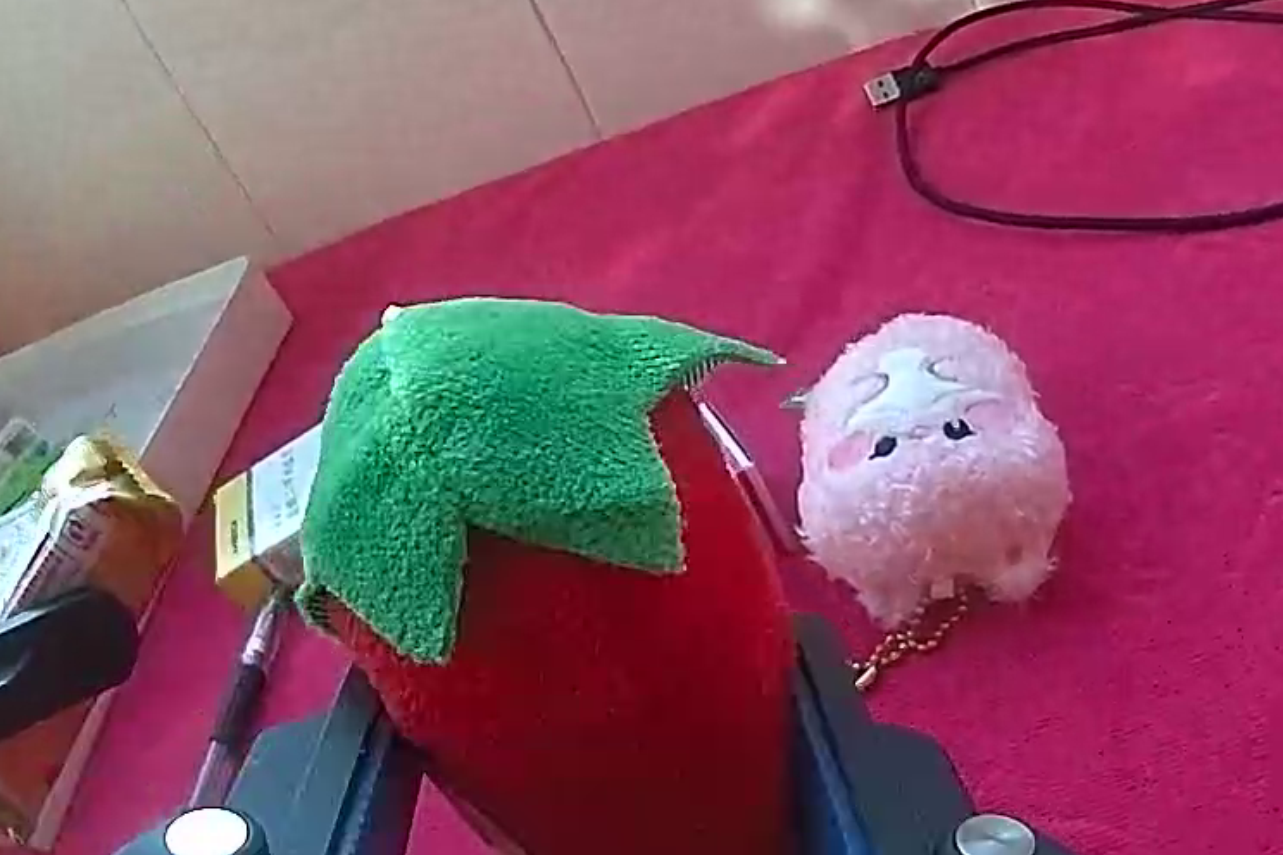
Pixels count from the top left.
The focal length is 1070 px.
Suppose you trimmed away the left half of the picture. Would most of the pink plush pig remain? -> yes
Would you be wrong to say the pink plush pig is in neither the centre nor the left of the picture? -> no
